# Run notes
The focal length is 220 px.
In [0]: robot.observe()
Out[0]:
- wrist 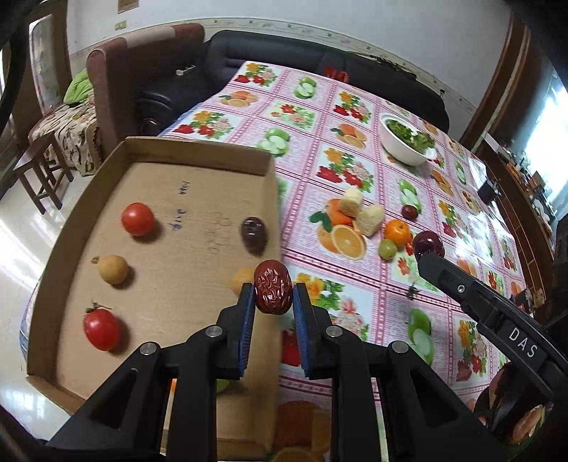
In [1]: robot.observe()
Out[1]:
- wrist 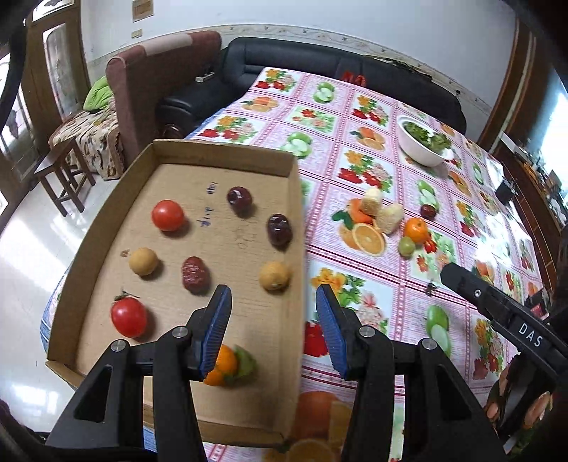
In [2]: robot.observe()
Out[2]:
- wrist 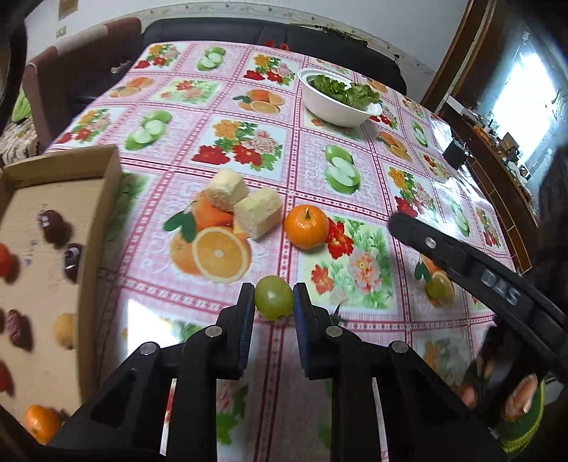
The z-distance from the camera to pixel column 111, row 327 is 11.3 centimetres.
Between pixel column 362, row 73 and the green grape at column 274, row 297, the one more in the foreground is the green grape at column 274, row 297.
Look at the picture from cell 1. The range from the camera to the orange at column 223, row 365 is 12.6 centimetres.
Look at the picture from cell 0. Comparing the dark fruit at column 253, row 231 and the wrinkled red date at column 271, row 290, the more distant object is the dark fruit.
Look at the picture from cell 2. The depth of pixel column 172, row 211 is 17.5 centimetres.
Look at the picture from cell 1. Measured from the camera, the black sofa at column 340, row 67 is 107.0 centimetres away.
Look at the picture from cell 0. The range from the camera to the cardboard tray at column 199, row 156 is 25.5 centimetres.
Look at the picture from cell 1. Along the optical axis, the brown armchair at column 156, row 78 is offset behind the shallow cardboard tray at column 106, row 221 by 71.9 centimetres.
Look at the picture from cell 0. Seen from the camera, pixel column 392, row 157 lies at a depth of 38.9 centimetres.
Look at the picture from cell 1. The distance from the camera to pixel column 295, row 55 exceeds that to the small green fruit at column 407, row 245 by 88.0 centimetres.
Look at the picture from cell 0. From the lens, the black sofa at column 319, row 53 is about 105.1 centimetres away.
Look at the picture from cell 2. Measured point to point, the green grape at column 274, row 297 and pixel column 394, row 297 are 13.0 centimetres apart.
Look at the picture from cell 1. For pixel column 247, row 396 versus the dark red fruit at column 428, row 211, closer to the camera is pixel column 247, row 396.
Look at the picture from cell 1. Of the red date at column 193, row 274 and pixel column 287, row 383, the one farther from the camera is the red date at column 193, row 274.
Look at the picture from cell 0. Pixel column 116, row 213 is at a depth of 20.0 centimetres.
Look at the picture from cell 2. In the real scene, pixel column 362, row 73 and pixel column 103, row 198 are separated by 153.2 centimetres, point to point.
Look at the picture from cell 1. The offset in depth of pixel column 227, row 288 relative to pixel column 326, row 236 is -12.8 centimetres.
